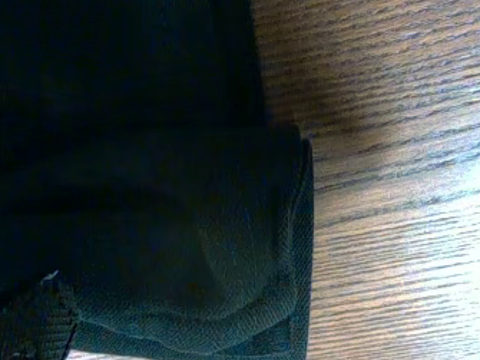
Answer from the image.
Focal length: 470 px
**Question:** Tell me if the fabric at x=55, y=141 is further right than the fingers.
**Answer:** No.

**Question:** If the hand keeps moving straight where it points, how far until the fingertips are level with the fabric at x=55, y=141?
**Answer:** 1.8 in.

